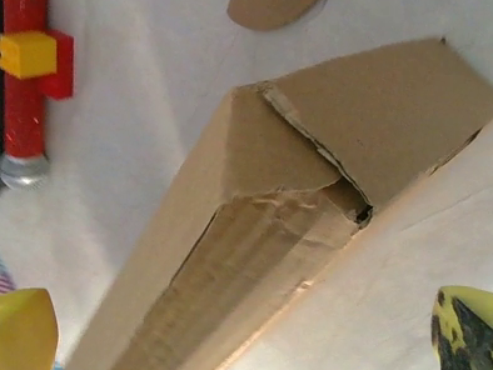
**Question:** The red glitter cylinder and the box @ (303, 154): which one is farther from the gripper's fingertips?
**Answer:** The red glitter cylinder.

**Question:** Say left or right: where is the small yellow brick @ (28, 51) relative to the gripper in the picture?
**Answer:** Left.

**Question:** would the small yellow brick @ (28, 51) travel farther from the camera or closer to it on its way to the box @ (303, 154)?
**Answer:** Closer.

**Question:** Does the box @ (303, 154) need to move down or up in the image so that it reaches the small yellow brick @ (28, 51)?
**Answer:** Up.

